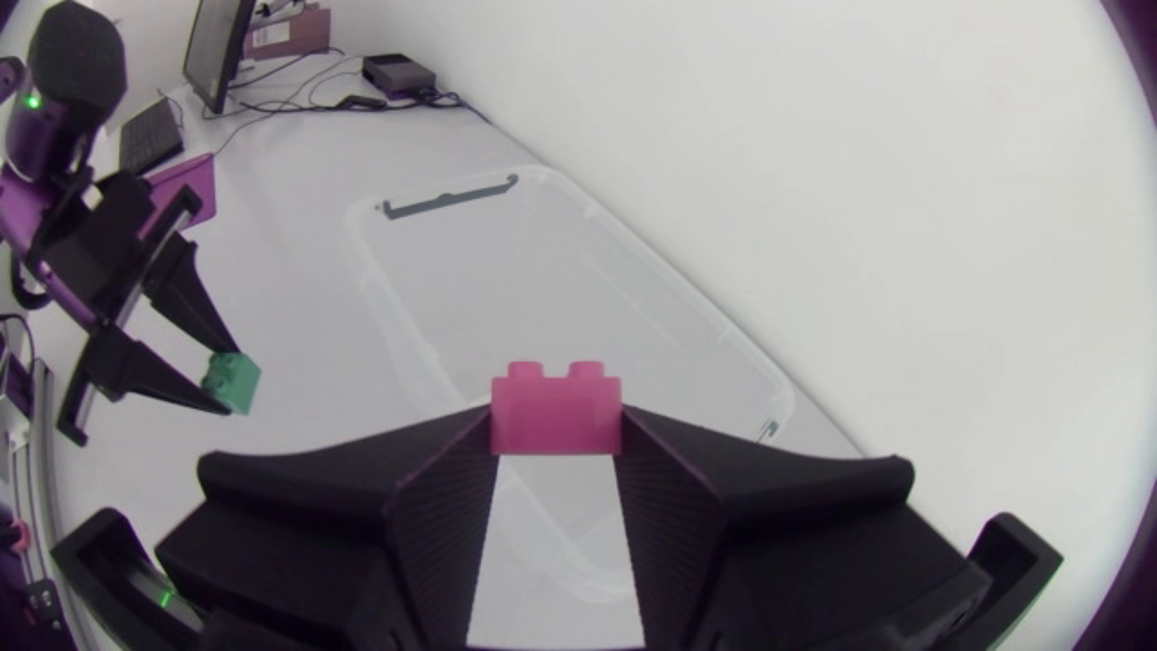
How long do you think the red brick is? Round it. 3 cm.
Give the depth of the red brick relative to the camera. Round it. 10 cm.
